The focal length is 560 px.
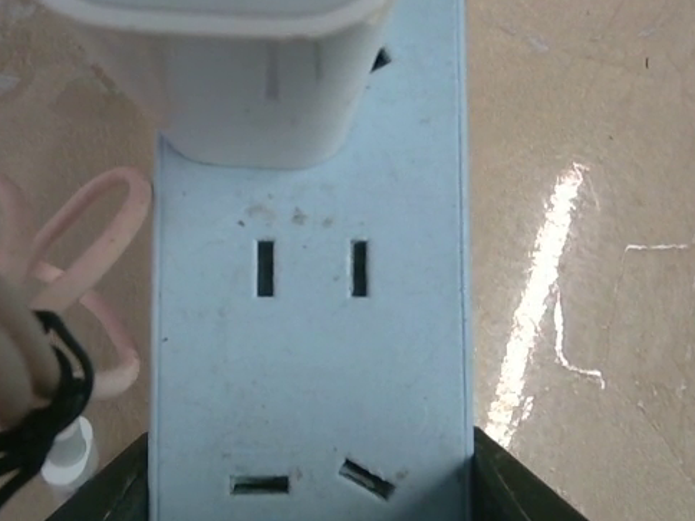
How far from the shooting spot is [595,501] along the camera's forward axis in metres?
0.174

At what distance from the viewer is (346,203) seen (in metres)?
0.080

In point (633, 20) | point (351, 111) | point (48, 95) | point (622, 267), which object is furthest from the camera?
point (633, 20)

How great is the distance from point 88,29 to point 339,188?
0.157 feet

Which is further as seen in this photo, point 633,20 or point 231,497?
point 633,20

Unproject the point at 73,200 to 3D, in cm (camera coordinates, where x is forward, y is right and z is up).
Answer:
(15.7, -7.9, 1.8)

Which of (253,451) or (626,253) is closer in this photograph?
(253,451)

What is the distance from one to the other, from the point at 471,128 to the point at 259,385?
140 millimetres

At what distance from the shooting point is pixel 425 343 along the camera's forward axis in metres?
0.079

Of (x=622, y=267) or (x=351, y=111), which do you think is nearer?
(x=351, y=111)

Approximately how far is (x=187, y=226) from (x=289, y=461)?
35 millimetres

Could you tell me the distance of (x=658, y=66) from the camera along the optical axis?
8.29 inches

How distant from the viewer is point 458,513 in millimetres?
77

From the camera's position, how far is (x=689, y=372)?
0.189 meters

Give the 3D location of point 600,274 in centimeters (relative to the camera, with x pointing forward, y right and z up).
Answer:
(19.0, 8.3, -0.5)

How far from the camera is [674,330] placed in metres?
0.191

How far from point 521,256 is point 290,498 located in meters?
0.132

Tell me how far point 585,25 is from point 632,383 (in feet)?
0.415

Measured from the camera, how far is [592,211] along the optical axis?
0.193 metres

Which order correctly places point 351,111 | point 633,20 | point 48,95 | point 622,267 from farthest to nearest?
point 633,20 > point 622,267 > point 48,95 > point 351,111

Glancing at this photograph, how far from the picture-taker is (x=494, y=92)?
0.195 metres

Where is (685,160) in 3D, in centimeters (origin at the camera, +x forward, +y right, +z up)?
(20.5, 11.8, 3.5)

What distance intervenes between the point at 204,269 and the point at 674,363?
0.561 feet
